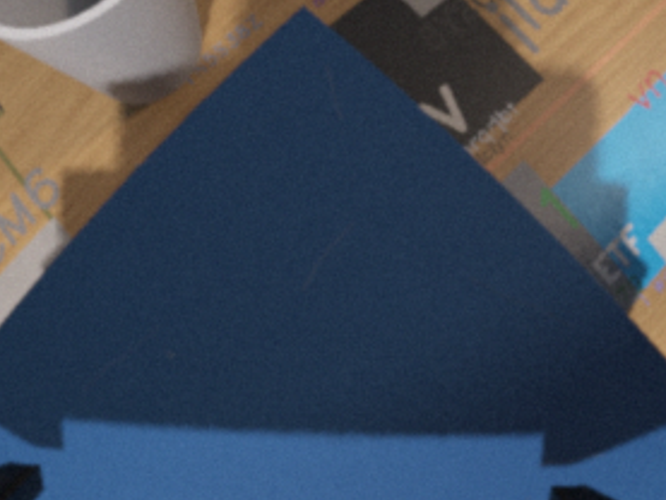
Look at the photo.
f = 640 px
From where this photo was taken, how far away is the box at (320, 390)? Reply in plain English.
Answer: I'd estimate 13.9 cm.
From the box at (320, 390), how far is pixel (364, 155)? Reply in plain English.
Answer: Roughly 5.3 cm.
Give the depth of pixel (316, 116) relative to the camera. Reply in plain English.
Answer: Maybe 14.5 cm.
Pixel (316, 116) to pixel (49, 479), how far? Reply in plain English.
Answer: approx 10.7 cm
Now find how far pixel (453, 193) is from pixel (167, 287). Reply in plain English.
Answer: I get 6.8 cm.
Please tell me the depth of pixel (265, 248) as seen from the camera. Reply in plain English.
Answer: Approximately 14.2 cm.
